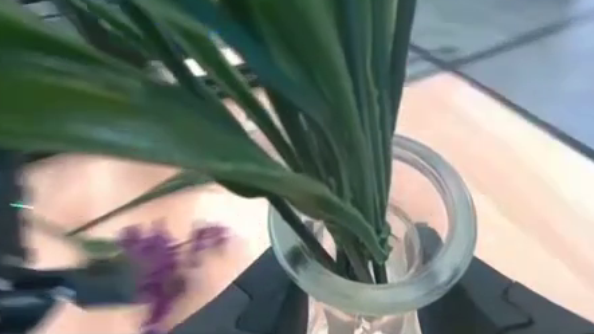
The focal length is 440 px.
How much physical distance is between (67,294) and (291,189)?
250 millimetres

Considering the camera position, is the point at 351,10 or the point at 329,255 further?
the point at 329,255

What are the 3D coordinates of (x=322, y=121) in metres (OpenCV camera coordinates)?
(0.004, -0.007, 0.071)

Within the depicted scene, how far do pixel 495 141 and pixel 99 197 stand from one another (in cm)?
54.3

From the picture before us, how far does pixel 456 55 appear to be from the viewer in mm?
2386

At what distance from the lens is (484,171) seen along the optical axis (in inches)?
16.03

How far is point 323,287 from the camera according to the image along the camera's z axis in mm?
81

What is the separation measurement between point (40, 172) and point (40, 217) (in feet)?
0.37

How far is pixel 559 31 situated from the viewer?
8.037ft

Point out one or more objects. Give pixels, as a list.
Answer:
- clear glass vase (366,259)

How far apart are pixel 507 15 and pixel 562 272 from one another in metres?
2.87

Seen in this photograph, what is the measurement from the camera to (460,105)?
484 mm

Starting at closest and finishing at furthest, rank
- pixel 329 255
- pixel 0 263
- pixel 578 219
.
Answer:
1. pixel 329 255
2. pixel 0 263
3. pixel 578 219

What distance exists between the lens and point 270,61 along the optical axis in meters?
0.06

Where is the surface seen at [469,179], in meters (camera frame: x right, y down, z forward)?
(0.165, 0.011, 0.400)

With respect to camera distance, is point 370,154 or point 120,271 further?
point 120,271

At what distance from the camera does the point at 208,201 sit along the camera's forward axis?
618mm

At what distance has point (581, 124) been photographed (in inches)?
72.32
